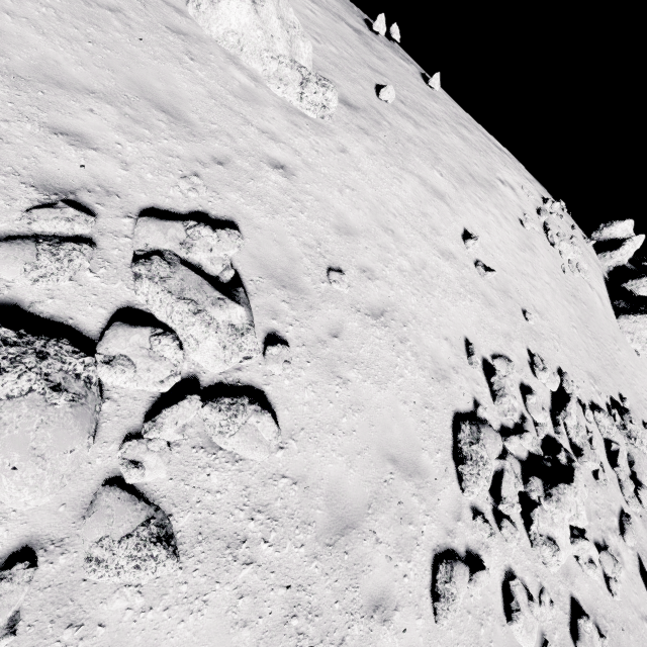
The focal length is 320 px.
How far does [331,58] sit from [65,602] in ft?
50.9

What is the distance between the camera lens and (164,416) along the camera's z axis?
388 cm

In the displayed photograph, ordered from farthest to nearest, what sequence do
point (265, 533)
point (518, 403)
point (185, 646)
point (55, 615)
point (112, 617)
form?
point (518, 403), point (265, 533), point (185, 646), point (112, 617), point (55, 615)

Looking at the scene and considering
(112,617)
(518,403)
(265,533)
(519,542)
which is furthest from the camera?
(518,403)

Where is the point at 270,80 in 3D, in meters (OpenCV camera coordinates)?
(-1.46, -6.69, 8.90)

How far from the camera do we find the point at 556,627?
6473 mm

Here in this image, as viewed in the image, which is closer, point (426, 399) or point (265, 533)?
point (265, 533)

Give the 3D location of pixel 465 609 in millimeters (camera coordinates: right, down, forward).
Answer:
(2362, 4749, 5379)

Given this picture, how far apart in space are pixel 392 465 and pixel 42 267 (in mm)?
5899

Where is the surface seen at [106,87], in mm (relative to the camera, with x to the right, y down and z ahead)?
(-3860, -4201, 5758)

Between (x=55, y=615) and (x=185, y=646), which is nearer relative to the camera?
(x=55, y=615)

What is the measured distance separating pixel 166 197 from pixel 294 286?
8.65 feet

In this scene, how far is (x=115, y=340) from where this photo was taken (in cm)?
389

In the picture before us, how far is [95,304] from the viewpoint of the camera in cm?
414

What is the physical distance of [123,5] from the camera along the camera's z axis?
7.12 m

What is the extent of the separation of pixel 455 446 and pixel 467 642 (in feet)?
10.1

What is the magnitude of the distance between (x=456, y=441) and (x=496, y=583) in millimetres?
2518

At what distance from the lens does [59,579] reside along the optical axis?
117 inches

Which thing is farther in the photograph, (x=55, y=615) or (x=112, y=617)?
(x=112, y=617)

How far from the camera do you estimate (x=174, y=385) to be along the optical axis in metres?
4.26

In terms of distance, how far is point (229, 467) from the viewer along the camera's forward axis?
4.22m

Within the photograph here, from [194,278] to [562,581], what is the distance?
9896 millimetres

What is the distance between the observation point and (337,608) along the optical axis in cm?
423
